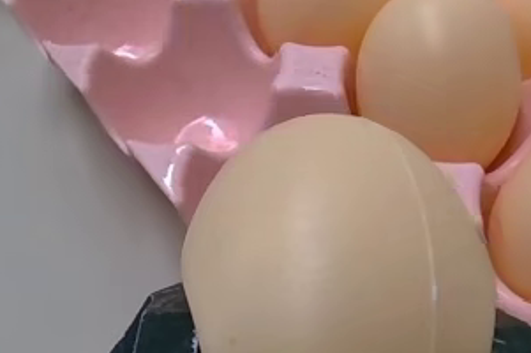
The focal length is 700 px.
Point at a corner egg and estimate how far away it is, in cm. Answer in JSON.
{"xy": [440, 67], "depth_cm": 16.2}
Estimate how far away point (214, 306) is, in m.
0.074
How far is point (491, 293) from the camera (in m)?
0.077
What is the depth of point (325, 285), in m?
0.069
